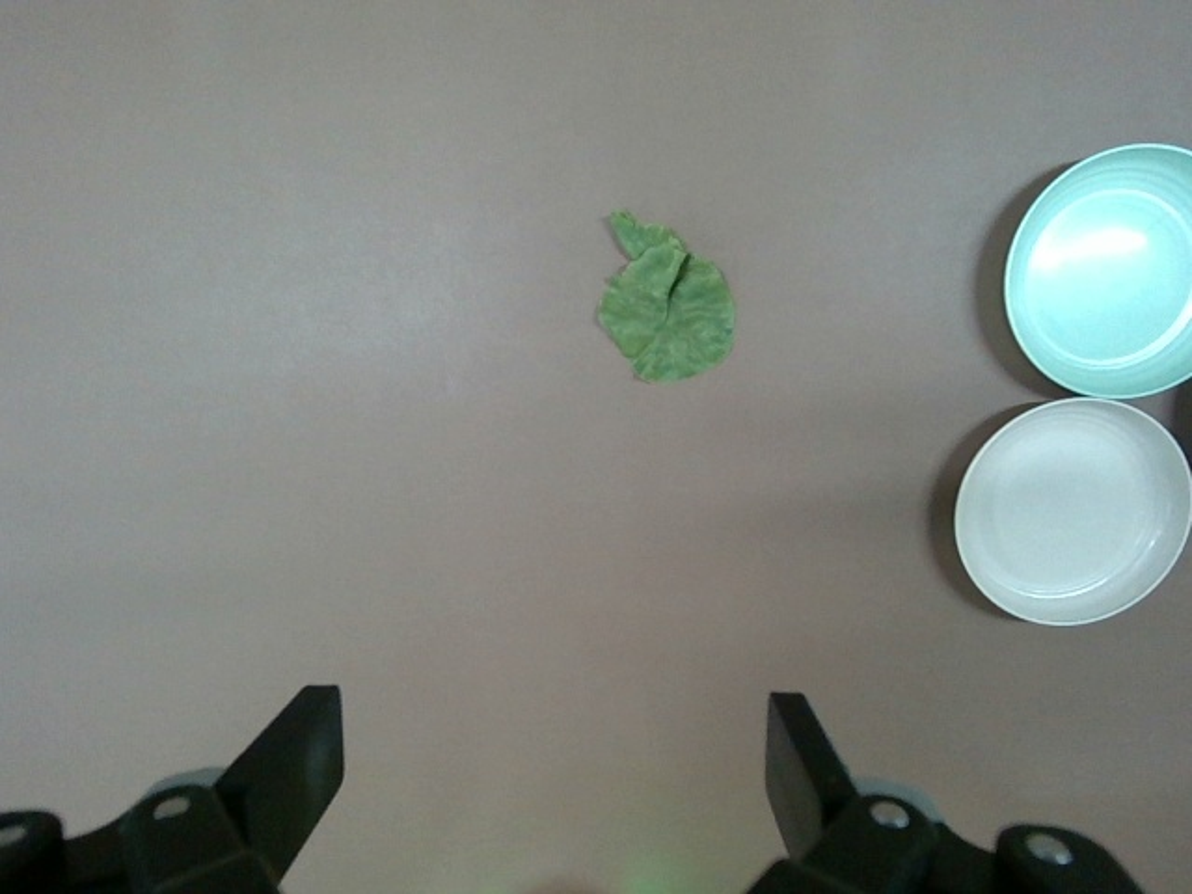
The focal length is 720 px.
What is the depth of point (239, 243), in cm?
60.7
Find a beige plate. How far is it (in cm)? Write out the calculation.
Location: (1075, 509)
Opposite edges: (1072, 399), (1072, 624)
Apparent span = 624 - 399 = 225 px
Real span ≈ 19.8 cm
Depth = focal length × real span / apparent span = 720 × 19.8 / 225 = 63.4 cm
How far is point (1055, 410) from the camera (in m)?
0.601
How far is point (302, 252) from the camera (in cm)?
60.7
